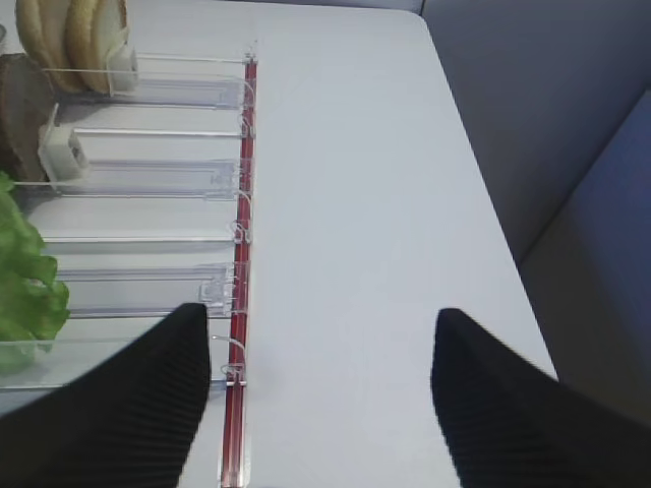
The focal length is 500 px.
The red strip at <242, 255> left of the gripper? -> Yes
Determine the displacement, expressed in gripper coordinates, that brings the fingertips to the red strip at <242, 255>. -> Left: 5.9cm, down: 7.9cm, forward: 21.5cm
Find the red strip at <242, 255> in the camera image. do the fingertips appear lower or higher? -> Lower
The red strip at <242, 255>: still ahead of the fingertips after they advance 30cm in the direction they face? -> No
